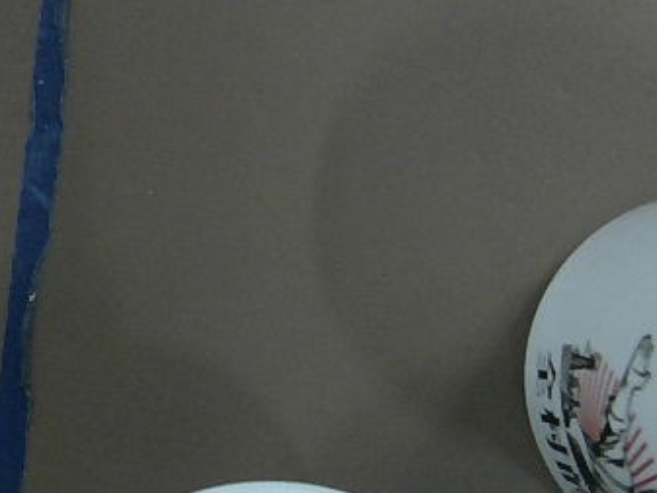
Question: which one closer to camera, the spot at 423,237 or the spot at 614,421?
Answer: The spot at 614,421.

Question: In this image, is the spot at 276,313 over 40 centimetres away from the camera?
Answer: No.

Question: What's the distance between the spot at 487,135 and the spot at 614,421? Use centimeters.
Answer: Approx. 9.0 centimetres.

Question: How far off is the spot at 239,132 from whoever took this picture? Use centimeters.
Answer: Approx. 24.7 centimetres.

Question: Not the pixel distance, the real one: how far is the spot at 239,132 from the spot at 63,222? Use centimeters.
Answer: Approx. 5.3 centimetres.

Question: Quick one: depth of the spot at 487,135? Use centimeters.
Answer: Approx. 25.6 centimetres.

